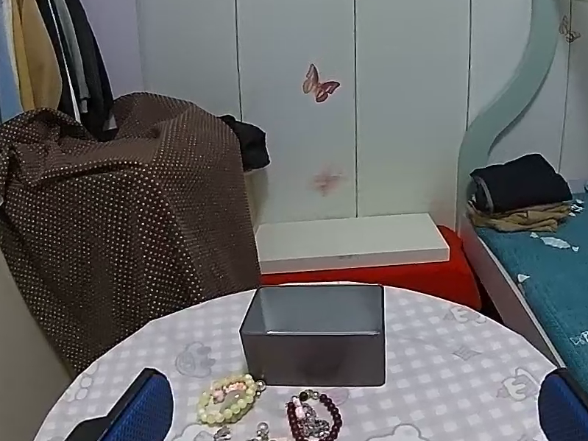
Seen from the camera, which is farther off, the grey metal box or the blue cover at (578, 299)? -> The blue cover.
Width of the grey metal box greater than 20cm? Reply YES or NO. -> NO.
